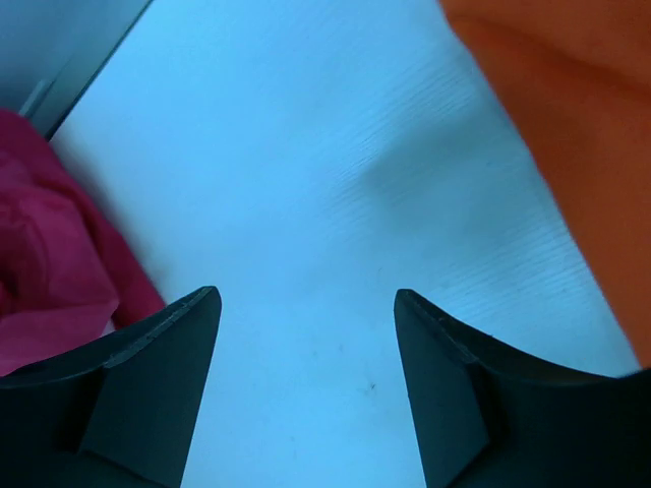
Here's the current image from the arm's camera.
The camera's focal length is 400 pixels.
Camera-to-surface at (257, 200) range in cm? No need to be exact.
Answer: 24
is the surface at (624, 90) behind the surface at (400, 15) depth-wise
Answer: nope
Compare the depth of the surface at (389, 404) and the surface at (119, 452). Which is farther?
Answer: surface at (389, 404)
